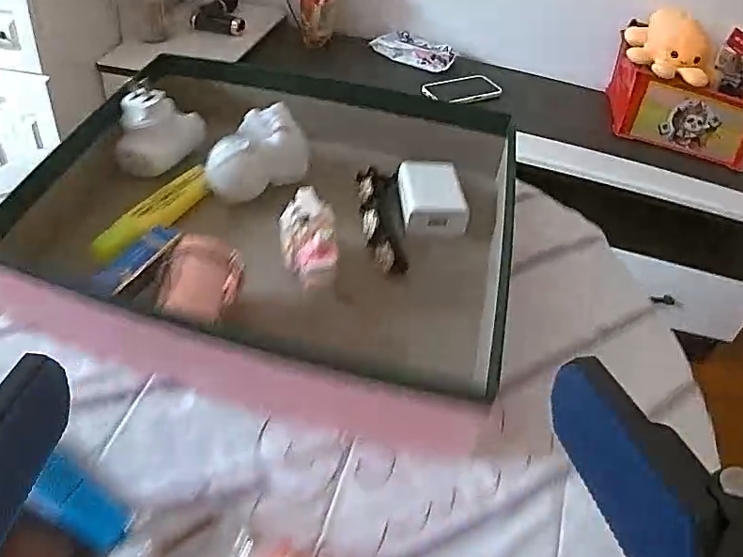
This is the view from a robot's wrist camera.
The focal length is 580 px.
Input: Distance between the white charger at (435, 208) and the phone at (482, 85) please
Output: approx 91.0 cm
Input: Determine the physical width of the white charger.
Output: 4.2 cm wide.
